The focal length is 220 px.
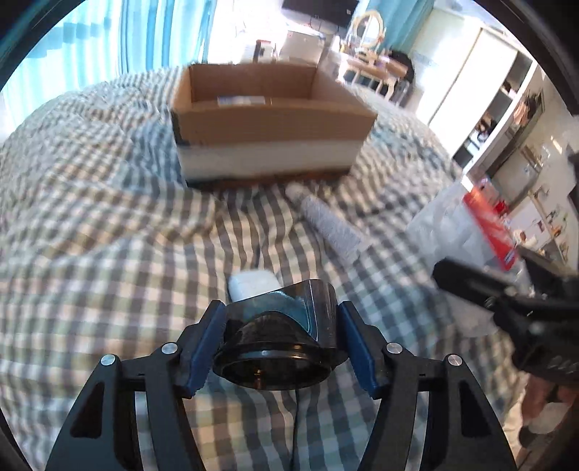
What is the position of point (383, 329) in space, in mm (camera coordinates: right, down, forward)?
(77, 61, 147)

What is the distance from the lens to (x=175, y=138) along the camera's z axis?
171 mm

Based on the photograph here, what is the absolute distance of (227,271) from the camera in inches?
7.51

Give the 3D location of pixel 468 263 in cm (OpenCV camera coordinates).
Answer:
(10.0, 0.8, 8.7)

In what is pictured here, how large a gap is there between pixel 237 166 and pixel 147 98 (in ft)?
1.079

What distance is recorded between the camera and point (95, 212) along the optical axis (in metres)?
0.143

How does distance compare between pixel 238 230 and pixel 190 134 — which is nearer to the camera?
pixel 190 134

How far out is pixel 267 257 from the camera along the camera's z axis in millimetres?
226

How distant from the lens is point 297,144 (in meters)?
0.218

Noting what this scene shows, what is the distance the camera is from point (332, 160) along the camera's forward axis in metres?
0.256

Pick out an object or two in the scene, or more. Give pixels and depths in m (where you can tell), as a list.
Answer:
- white tube (328,221): 0.230 m
- small white case (252,284): 0.183 m
- cardboard box (268,123): 0.186 m
- thin dark cord (296,417)
- checked bedspread (109,254): 0.125 m

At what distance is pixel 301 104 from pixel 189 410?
0.827 ft

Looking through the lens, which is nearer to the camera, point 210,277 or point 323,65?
point 210,277

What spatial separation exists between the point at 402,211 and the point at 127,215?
0.956 ft

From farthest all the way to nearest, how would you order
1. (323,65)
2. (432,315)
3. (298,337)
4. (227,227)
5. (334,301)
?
(323,65)
(227,227)
(432,315)
(334,301)
(298,337)

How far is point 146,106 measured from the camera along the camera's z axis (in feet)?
0.992

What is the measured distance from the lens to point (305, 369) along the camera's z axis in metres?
0.114

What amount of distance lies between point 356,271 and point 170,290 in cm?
16.4
